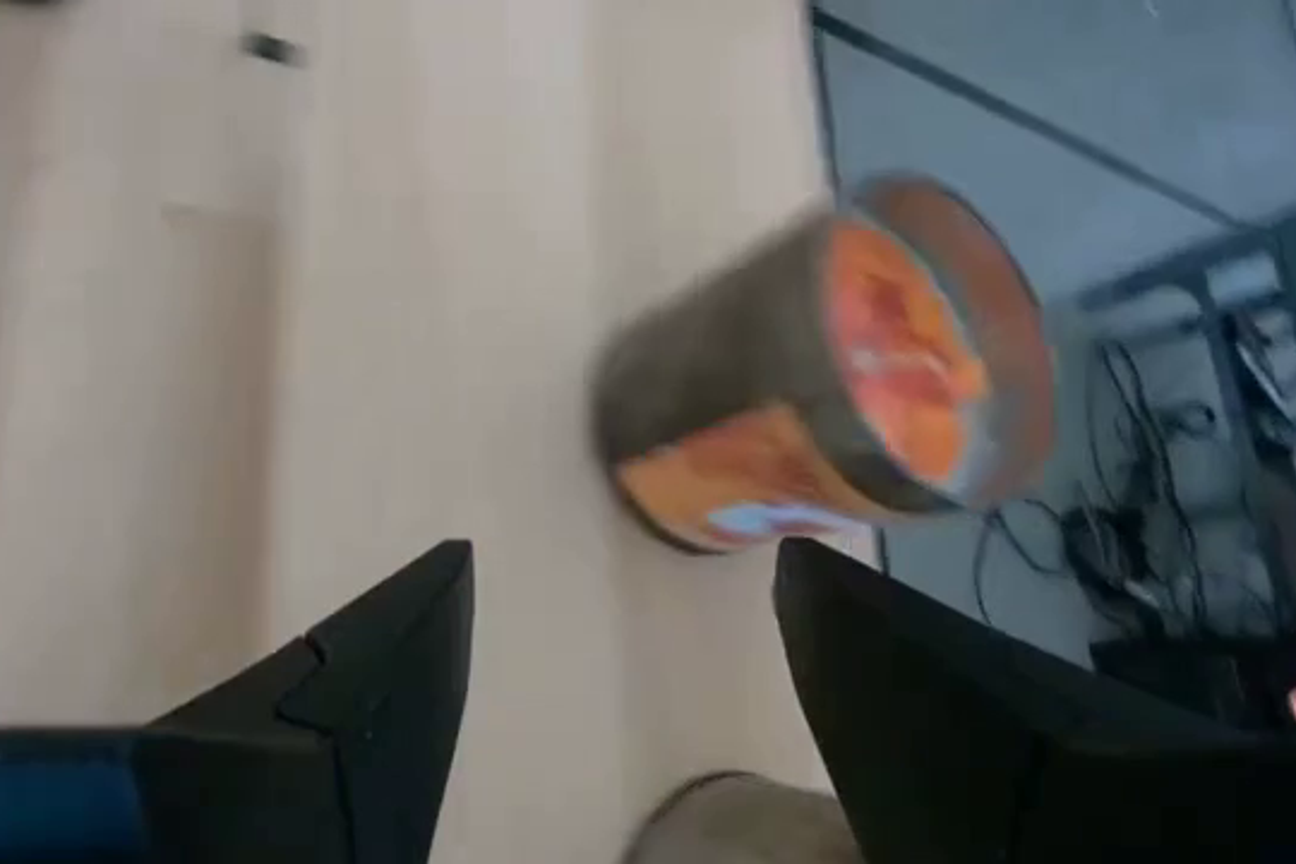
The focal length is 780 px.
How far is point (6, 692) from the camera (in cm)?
26.4
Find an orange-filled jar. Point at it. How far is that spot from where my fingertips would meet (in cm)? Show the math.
Where the fingertips would meet: at (624, 575), depth ≈ 10.9 cm
Orange-filled jar: at (824, 394), depth ≈ 14.9 cm
Forward = object depth − fingertip depth = 14.9 − 10.9 = 4.0 cm
Right of the fingertips ≈ 4.2 cm
Down from the fingertips ≈ -2.8 cm
Distance = √(forward² + right² + down²) = √(4.0² + 4.2² + (-2.8)²) = 6.4 cm
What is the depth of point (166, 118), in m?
0.33
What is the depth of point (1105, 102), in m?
2.60
